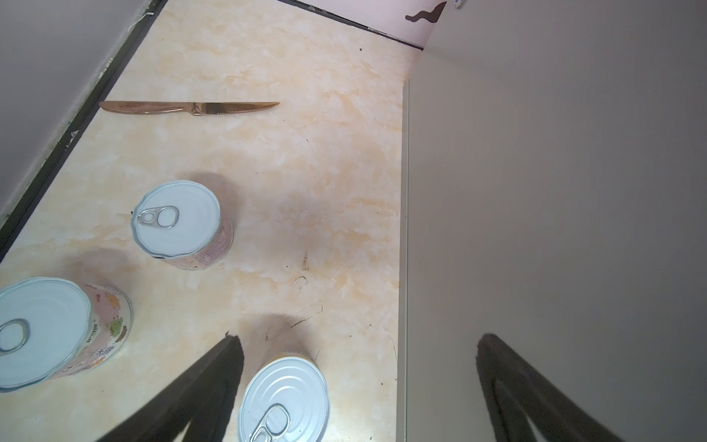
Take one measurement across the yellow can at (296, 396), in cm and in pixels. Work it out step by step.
True size ≈ 7.0 cm
Endpoints: (243, 396), (328, 396)
Apparent size = 328 - 243 = 85 px
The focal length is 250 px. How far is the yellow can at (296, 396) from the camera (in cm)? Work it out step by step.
Depth = focal length · true size / apparent size = 250 · 7.0 / 85 = 20.6 cm
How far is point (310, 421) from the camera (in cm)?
20.7
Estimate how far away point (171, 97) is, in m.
0.34
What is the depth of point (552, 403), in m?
0.06
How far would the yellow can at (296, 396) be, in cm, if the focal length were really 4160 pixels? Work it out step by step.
Depth = focal length · true size / apparent size = 4160 · 7.0 / 85 = 342.6 cm
